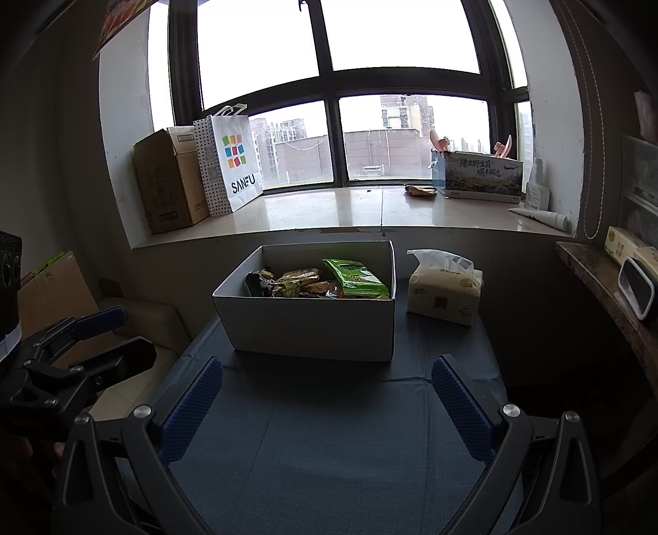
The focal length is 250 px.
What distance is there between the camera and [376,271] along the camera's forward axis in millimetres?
518

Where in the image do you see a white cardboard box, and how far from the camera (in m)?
[309, 325], 0.372 m

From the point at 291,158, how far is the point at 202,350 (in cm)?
93.7

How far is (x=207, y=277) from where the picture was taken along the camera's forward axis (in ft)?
2.41

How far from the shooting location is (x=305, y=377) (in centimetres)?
37.6

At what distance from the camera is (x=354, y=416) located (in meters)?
0.30

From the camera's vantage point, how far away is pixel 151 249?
2.424ft

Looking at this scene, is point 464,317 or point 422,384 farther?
point 464,317

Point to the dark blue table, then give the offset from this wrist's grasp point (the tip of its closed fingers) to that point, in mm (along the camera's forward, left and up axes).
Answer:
(337, 445), offset (142, -16, -163)

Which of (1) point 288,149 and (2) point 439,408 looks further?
(1) point 288,149

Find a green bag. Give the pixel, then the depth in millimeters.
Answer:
(356, 277), 420 millimeters

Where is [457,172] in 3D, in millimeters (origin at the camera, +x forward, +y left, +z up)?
(679, -430, 364)

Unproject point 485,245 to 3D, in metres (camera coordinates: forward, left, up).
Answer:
(0.495, -0.373, 0.091)

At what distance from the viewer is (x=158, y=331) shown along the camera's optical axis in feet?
2.72

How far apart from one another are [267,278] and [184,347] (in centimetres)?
66.6

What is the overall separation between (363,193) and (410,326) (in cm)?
59.1

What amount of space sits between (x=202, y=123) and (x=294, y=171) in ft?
1.61

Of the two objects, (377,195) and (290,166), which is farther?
(290,166)

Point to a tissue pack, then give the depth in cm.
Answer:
(444,291), 40.8 cm

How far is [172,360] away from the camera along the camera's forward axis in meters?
0.84

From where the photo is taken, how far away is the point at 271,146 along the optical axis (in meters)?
1.03
